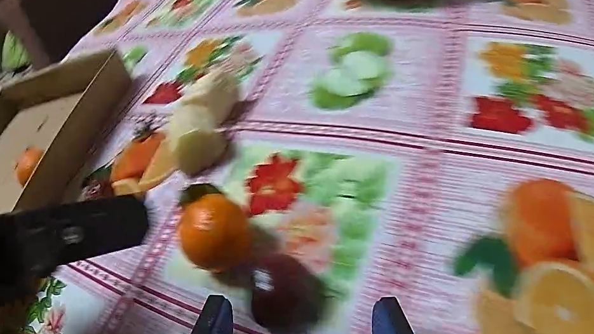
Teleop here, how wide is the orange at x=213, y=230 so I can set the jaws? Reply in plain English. The breadth of the orange at x=213, y=230 is about 0.032 m.
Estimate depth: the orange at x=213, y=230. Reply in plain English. Seen from the camera, the orange at x=213, y=230 lies at a depth of 0.159 m.
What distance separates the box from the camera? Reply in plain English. The estimated depth of the box from the camera is 0.335 m.
